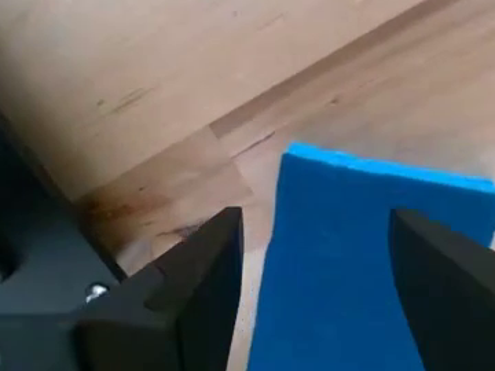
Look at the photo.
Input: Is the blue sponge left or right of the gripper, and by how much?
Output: 0.8cm right, approximately.
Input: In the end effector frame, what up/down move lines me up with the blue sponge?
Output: The blue sponge is 5.1cm down.
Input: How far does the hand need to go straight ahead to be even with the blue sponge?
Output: 1.5cm along the approach axis.
